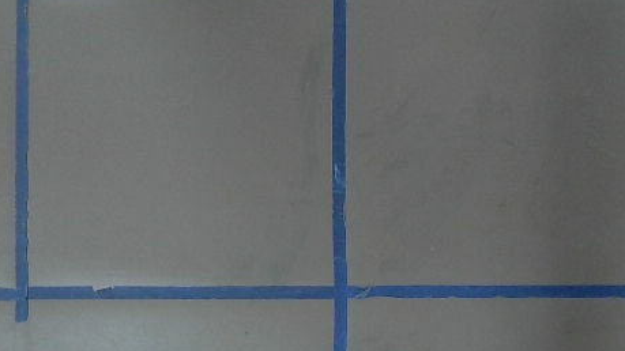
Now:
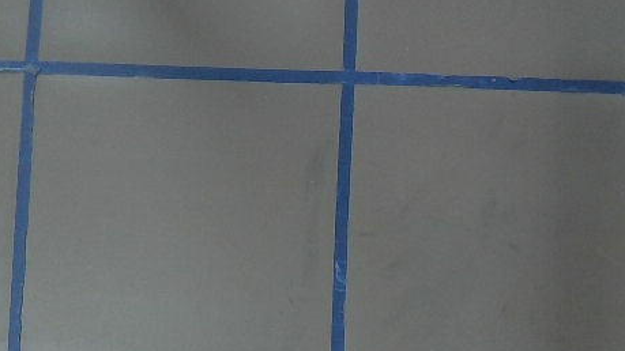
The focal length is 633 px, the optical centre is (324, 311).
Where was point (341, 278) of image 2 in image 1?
[340, 180]
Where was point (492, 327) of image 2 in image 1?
[490, 222]
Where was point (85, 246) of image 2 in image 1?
[85, 159]
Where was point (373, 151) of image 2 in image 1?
[367, 52]
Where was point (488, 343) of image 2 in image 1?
[486, 239]
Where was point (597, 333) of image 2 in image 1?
[593, 225]
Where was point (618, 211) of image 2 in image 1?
[611, 103]
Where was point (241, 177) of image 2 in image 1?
[237, 83]
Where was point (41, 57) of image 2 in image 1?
out of view
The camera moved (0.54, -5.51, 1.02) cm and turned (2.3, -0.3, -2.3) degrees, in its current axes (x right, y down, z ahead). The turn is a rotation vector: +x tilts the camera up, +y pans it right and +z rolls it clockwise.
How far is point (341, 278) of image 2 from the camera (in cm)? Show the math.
Match in image 1: (340, 180)
Lens distortion: small
Without the rotation = (340, 180) rotated by (-2.3, 0.3, 2.3) degrees = (348, 207)
Disparity in y = 207 - 278 = -71 px
Pixels from centre = 207 - 311 = -104 px
Depth = (focal length * move down - pixels from centre * move ahead) / disparity = (633 * (-5.51) - (-104) * 1.02) / (-71) = (-3487.83 - (-106.08)) / (-71) = -3381.75 / (-71) = 47.6 cm
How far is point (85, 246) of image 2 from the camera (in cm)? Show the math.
Match in image 1: (85, 159)
Lens distortion: small
Without the rotation = (85, 159) rotated by (-2.3, 0.3, 2.3) degrees = (97, 177)
Disparity in y = 177 - 246 = -69 px
Pixels from centre = 177 - 311 = -134 px
Depth = (focal length * move down - pixels from centre * move ahead) / disparity = (633 * (-5.51) - (-134) * 1.02) / (-69) = (-3487.83 - (-136.68)) / (-69) = -3351.15 / (-69) = 48.6 cm
